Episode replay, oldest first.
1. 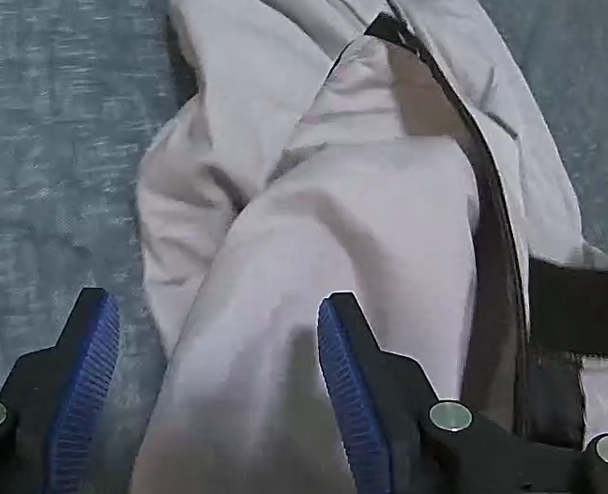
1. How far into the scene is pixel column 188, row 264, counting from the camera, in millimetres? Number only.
250
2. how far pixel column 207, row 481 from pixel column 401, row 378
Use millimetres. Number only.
76
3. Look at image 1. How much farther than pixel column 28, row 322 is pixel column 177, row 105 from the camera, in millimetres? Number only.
83
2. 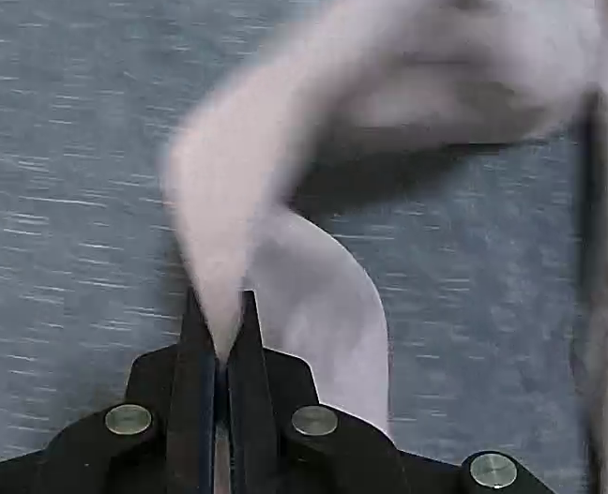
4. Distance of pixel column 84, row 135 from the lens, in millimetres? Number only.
254
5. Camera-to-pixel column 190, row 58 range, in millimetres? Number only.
282
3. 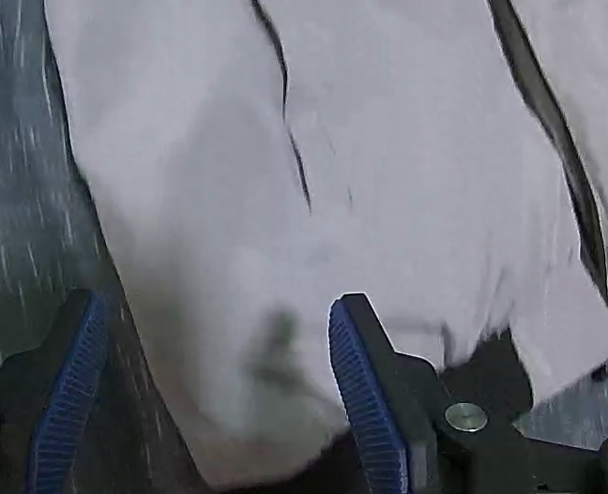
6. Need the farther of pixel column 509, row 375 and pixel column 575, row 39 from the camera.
pixel column 575, row 39
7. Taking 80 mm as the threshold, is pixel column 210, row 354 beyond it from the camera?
yep
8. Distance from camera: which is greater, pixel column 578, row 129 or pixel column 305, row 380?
pixel column 578, row 129
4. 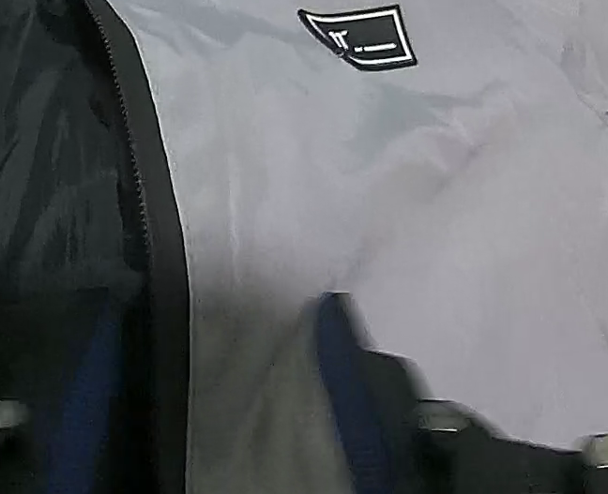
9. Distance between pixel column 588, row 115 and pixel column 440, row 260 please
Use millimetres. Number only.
119
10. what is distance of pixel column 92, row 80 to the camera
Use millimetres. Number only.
150
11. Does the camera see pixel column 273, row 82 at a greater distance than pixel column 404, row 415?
yep
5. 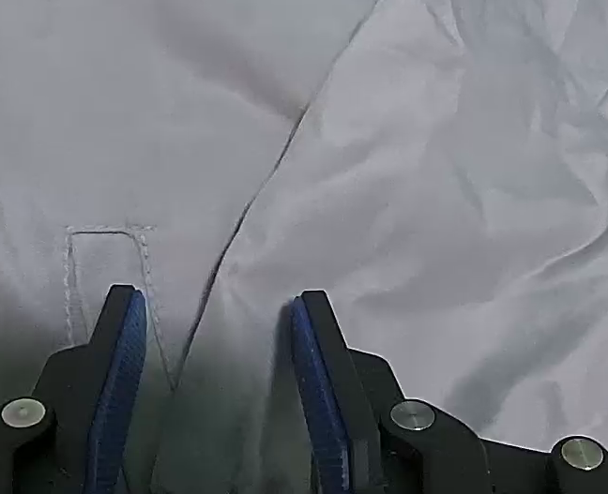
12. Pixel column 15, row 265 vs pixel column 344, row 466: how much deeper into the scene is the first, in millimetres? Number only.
24
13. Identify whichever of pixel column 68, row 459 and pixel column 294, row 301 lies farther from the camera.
pixel column 294, row 301
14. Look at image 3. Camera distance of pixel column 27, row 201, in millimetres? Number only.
154
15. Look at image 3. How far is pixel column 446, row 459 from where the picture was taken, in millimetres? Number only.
80
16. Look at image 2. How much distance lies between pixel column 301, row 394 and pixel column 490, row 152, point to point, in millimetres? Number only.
257
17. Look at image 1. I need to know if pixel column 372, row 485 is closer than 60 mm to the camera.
nope
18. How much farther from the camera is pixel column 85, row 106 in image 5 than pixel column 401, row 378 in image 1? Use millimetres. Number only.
20
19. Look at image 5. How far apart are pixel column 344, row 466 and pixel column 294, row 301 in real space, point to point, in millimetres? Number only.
53
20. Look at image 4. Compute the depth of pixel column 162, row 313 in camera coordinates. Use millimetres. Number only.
134
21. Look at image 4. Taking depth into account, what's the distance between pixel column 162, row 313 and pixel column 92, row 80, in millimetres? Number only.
70
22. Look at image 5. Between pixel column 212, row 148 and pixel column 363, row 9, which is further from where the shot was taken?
pixel column 363, row 9
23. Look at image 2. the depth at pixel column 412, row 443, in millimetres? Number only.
253
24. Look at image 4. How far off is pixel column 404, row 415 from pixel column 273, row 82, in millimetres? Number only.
112
